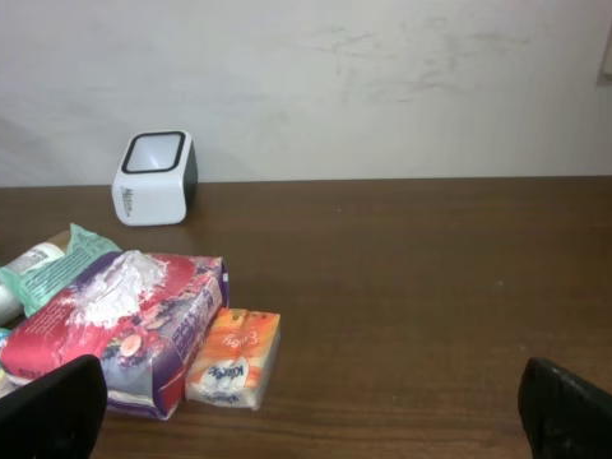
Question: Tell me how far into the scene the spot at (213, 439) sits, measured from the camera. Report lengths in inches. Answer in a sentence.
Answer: Relative to the camera, the spot at (213, 439) sits at a depth of 10.5 in.

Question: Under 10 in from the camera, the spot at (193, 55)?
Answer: No.

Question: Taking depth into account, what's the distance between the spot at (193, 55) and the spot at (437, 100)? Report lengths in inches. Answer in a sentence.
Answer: Between the spot at (193, 55) and the spot at (437, 100), the distance is 13.4 in.

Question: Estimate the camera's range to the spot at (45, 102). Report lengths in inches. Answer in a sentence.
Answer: The spot at (45, 102) is at a depth of 23.9 in.

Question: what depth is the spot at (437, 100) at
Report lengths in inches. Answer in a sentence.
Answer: In this image, the depth of the spot at (437, 100) is roughly 22.3 in.

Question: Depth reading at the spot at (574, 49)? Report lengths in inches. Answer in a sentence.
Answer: The range from the camera to the spot at (574, 49) is 20.5 in.

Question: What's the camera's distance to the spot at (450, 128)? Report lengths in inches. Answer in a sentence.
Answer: From the lens, the spot at (450, 128) is about 22.9 in away.

